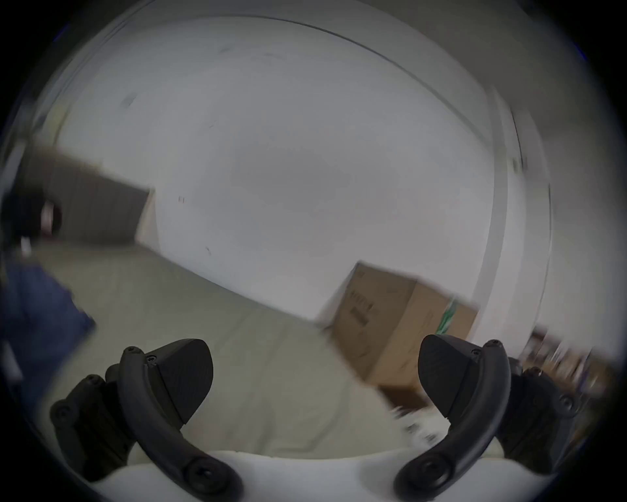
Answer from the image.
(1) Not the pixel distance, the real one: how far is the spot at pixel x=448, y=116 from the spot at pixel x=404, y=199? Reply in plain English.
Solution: The real-world distance between the spot at pixel x=448, y=116 and the spot at pixel x=404, y=199 is approximately 126.0 centimeters.
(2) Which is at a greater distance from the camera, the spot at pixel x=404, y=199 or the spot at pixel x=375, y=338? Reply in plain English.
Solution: In terms of distance to the camera, between the spot at pixel x=404, y=199 and the spot at pixel x=375, y=338 the larger belongs to the spot at pixel x=404, y=199.
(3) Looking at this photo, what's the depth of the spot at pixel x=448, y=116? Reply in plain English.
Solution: The spot at pixel x=448, y=116 appears at a camera distance of 124.4 centimeters.
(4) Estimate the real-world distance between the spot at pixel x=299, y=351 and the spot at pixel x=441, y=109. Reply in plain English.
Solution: In the real scene, the spot at pixel x=299, y=351 and the spot at pixel x=441, y=109 are separated by 239.2 centimeters, point to point.
